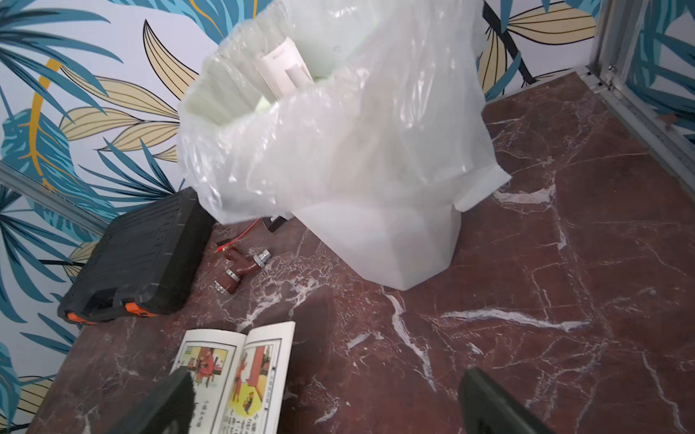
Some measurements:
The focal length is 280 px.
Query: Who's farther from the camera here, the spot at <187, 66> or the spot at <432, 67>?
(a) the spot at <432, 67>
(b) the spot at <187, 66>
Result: b
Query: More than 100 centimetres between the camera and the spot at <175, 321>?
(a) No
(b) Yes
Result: a
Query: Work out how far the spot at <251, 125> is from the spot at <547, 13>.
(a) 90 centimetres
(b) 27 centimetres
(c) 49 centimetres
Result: c
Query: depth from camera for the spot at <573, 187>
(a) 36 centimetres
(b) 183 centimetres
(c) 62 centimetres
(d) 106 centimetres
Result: a
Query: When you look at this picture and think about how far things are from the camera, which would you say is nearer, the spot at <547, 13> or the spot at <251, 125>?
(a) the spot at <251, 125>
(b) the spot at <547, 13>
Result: a
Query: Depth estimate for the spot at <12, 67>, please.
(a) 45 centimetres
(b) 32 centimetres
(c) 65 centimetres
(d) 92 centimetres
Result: a
